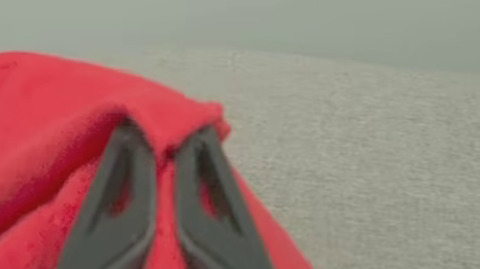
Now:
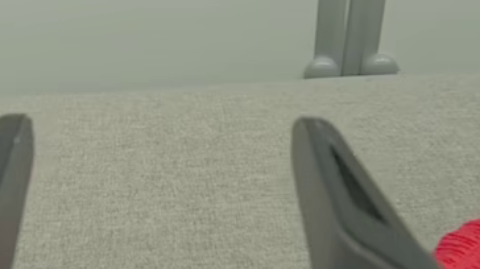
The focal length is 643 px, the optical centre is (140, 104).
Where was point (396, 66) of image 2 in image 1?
out of view
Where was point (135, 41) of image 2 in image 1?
[374, 18]
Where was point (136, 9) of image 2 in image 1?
out of view
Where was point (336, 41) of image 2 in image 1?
out of view
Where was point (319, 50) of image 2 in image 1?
out of view
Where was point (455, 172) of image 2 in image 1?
out of view
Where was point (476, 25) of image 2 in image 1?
out of view
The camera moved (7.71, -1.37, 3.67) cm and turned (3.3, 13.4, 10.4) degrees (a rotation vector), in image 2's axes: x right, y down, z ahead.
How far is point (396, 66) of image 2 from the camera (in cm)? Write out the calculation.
Same point in image 1: out of view, so can't triangulate
Depth ≈ 75.3 cm
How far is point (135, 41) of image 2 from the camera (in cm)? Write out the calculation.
Same point in image 1: (374, 18)
Lens distortion: small
With the camera's turn undone = (374, 18) rotated by (-3.3, -13.4, -10.4) degrees = (199, 34)
Shift in x = 199 − 135 = 64 px
Pixels from centre = 199 − 140 = 59 px
Depth = (focal length × move right − pixels from centre × move ahead) ÷ shift = (643 × 7.71 − 59 × 3.67) ÷ 64 = (4957.53 − 216.53) ÷ 64 = 4741 ÷ 64 = 74.1 cm
